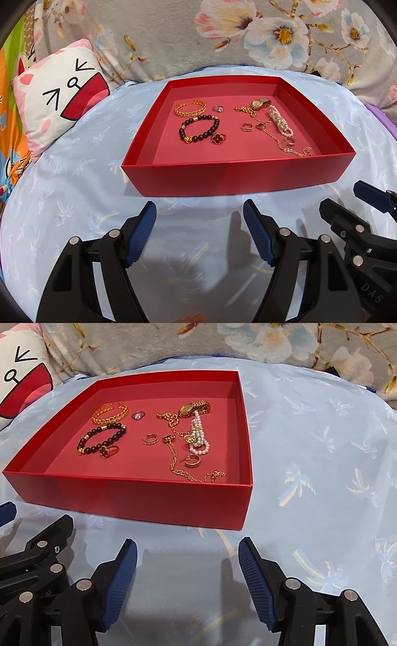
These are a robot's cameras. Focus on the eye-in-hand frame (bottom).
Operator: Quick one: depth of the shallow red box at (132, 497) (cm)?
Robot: The shallow red box at (132, 497) sits about 14.3 cm away.
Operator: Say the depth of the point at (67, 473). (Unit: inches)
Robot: I'd estimate 8.4 in.
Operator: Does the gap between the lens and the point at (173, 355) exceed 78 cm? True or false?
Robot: False.
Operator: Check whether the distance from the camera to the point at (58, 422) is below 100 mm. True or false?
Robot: False.
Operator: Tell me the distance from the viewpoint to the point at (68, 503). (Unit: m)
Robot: Looks like 0.164 m.
